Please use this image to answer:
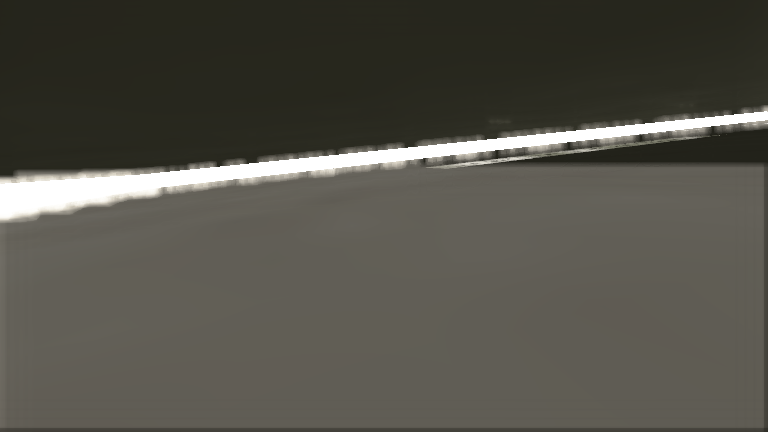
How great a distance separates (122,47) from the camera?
0.101 meters

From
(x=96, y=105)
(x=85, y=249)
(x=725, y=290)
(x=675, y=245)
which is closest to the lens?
(x=725, y=290)

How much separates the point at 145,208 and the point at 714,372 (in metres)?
0.827

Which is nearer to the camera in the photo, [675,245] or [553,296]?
[553,296]

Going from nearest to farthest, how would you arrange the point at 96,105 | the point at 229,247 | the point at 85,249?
1. the point at 96,105
2. the point at 229,247
3. the point at 85,249

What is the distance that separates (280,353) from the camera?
94mm

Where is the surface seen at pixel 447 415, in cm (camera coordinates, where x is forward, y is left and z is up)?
(6.6, -1.4, -4.5)

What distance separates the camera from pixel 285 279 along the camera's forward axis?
155 millimetres

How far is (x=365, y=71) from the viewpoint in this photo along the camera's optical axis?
6.28 inches

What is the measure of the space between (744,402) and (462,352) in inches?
2.31

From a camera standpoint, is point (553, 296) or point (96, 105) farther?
point (96, 105)

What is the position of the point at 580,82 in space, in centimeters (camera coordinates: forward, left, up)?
(26.2, -17.7, 12.0)

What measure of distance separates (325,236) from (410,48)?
15.2 cm

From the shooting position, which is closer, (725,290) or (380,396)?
(380,396)

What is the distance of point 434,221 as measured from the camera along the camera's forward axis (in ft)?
0.812

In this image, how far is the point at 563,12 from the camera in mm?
111

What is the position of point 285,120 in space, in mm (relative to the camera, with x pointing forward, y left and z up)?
(302, 102, 99)

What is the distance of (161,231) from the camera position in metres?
0.336

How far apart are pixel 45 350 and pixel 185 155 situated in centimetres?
65.5

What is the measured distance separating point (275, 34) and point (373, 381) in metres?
0.118

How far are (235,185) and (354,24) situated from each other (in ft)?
4.257

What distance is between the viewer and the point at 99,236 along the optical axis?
0.346 meters

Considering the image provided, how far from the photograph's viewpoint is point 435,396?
2.82 inches
